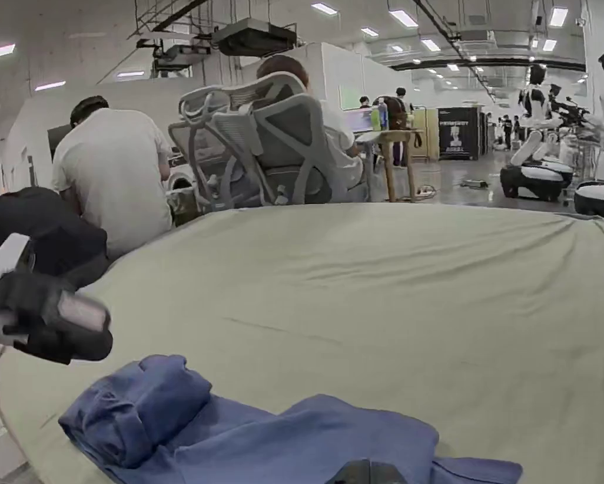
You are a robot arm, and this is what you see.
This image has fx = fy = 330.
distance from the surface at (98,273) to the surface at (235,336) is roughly 765 millimeters
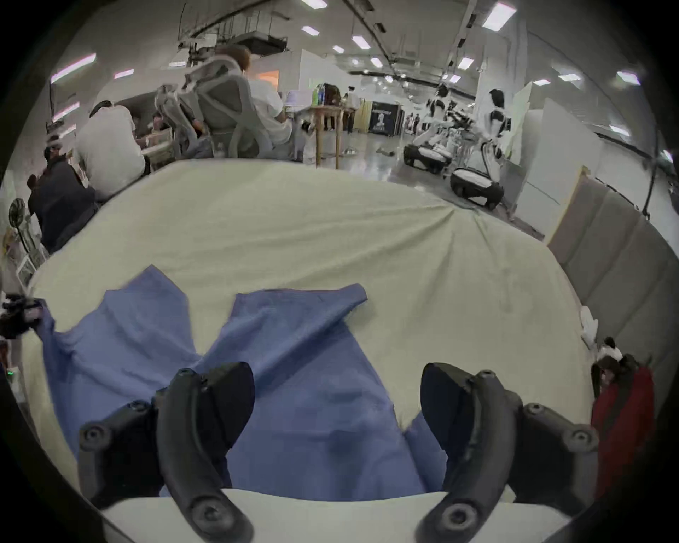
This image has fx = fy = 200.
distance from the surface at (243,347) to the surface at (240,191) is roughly 426 millimeters
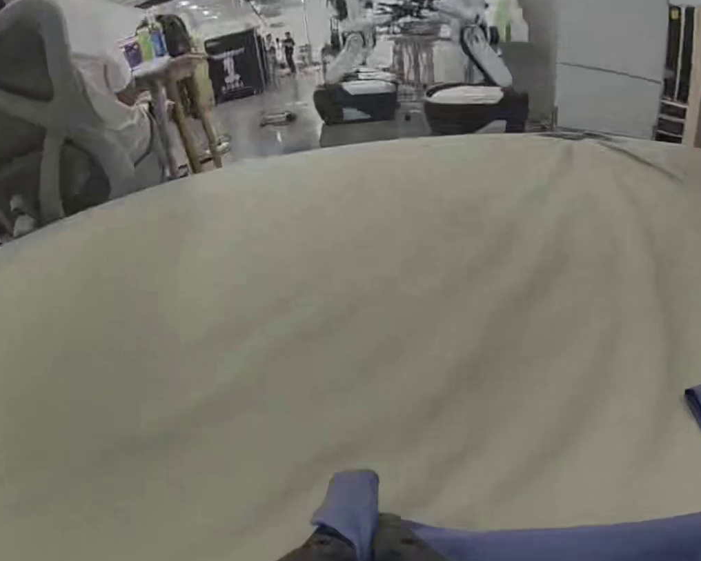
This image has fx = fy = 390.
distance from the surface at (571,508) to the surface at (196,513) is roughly 170 millimeters
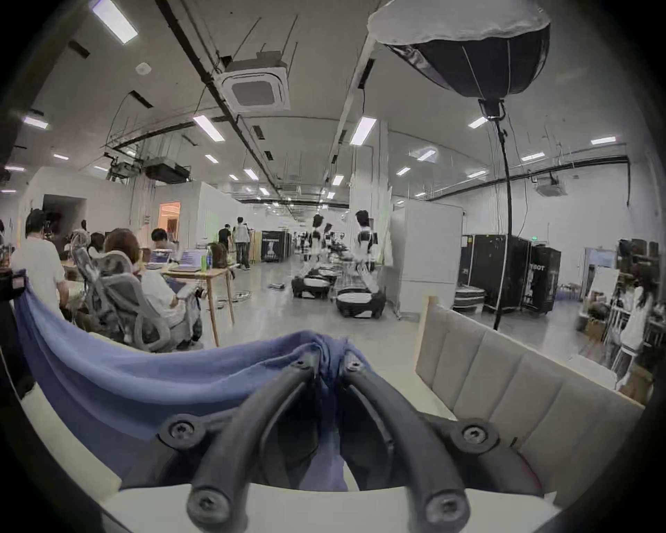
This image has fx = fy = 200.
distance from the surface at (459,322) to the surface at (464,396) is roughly 294 millimeters
